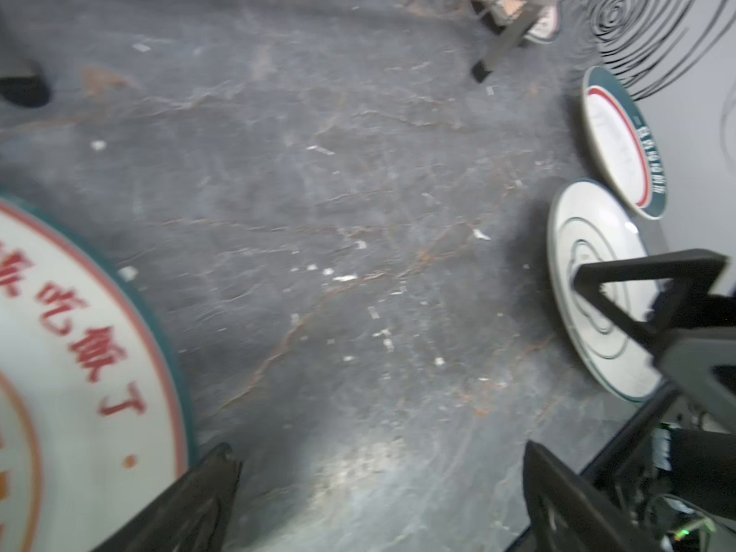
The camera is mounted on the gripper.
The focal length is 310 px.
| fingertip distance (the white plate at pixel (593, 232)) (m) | 0.342 |
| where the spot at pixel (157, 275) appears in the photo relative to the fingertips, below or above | above |
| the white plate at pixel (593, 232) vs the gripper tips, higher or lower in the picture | higher |
